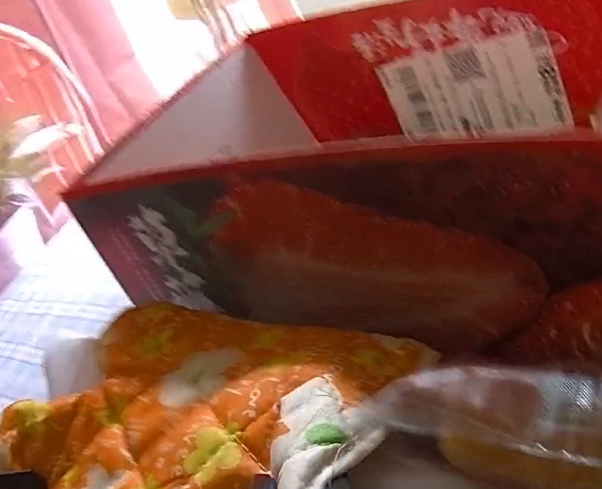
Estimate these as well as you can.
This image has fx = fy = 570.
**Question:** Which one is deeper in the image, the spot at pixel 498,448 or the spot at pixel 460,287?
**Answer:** the spot at pixel 460,287

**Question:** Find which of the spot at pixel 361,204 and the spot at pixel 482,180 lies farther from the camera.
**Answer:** the spot at pixel 361,204

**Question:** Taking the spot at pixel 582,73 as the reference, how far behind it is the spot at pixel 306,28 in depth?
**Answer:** 7.6 cm

